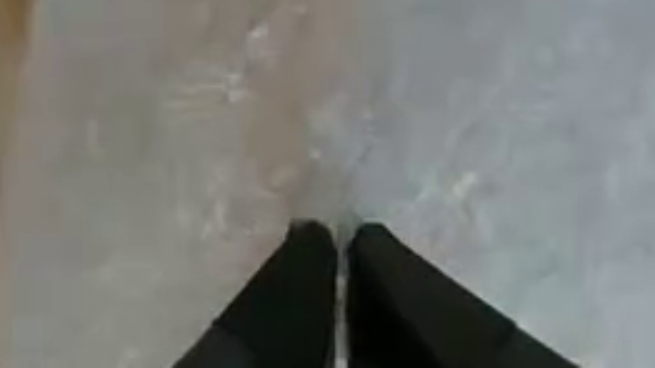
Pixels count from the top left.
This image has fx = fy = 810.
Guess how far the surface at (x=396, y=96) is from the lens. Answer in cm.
I'd estimate 21.7 centimeters.
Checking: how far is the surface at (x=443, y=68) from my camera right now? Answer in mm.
Its depth is about 219 millimeters.
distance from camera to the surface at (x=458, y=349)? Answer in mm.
Maybe 72 millimeters.
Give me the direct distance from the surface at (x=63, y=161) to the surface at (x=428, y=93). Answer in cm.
Just about 10.0 centimeters.
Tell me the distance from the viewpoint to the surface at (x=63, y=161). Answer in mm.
Around 217 millimeters.
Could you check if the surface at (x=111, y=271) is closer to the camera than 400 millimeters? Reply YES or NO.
YES.
